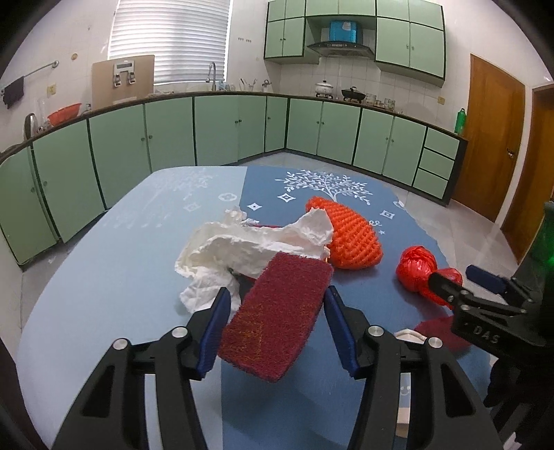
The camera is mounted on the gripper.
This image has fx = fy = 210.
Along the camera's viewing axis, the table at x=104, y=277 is 0.191 m out.
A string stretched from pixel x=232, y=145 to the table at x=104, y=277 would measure 1.965 m.
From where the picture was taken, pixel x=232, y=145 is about 1.908 m away.
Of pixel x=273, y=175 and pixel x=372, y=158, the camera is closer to pixel x=273, y=175.
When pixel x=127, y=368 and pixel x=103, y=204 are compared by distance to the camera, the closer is pixel x=127, y=368.
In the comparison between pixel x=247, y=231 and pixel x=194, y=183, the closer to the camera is pixel x=247, y=231.
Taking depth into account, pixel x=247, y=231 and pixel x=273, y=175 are 0.312 m apart.
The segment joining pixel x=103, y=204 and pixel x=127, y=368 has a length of 1.621 m.
